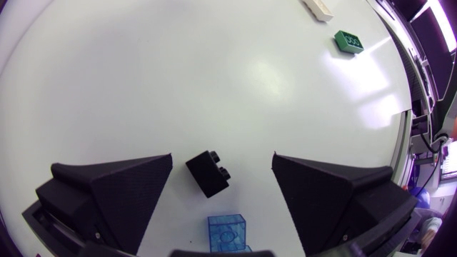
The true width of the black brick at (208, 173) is 20 mm.
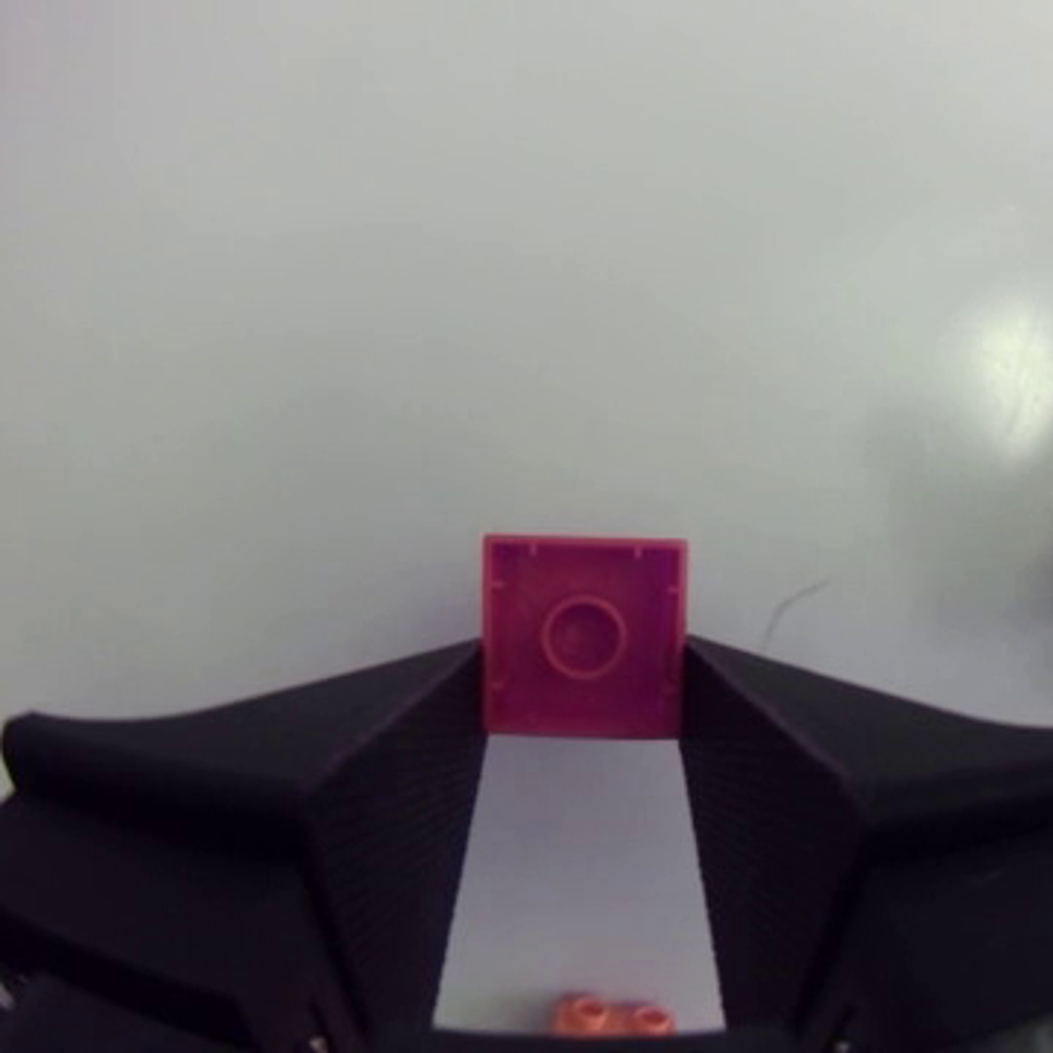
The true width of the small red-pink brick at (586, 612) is 30 mm.
